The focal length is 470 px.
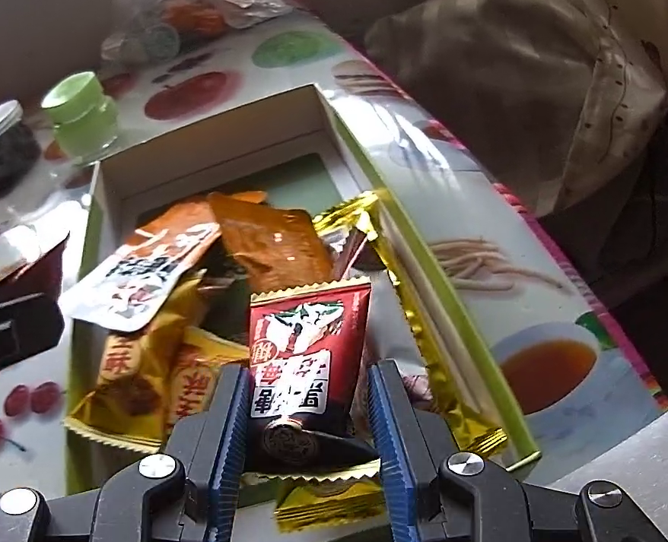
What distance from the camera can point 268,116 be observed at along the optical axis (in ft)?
0.915

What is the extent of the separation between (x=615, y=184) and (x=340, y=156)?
17.72 inches

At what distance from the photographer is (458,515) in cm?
7.2

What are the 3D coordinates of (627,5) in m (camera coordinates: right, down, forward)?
(0.334, -0.290, 0.384)

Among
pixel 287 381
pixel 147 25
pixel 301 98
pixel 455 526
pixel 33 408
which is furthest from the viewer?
pixel 147 25

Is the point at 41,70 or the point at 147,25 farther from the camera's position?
the point at 41,70

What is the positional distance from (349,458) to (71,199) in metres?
0.309

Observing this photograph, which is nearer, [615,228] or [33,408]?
[33,408]

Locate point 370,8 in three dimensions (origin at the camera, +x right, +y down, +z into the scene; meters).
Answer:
(0.059, -0.392, 0.623)

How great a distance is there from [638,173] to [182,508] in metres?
0.656

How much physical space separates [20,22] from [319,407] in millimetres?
682

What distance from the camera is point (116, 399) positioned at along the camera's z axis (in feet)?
0.487

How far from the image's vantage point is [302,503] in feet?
0.444

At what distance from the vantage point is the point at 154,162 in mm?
275

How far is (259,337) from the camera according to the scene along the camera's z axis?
0.131 meters

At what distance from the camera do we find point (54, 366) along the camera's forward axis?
8.27 inches

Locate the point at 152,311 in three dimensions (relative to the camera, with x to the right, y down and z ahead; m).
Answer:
(-0.069, 0.016, 0.170)

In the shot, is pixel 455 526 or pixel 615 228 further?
pixel 615 228

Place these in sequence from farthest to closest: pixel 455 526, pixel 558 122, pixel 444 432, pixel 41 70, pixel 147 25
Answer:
pixel 41 70
pixel 558 122
pixel 147 25
pixel 444 432
pixel 455 526

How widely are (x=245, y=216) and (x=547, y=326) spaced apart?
13.1 cm

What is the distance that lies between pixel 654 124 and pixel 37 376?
61.0 cm

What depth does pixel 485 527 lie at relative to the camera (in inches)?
2.49

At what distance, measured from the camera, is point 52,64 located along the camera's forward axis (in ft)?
1.746
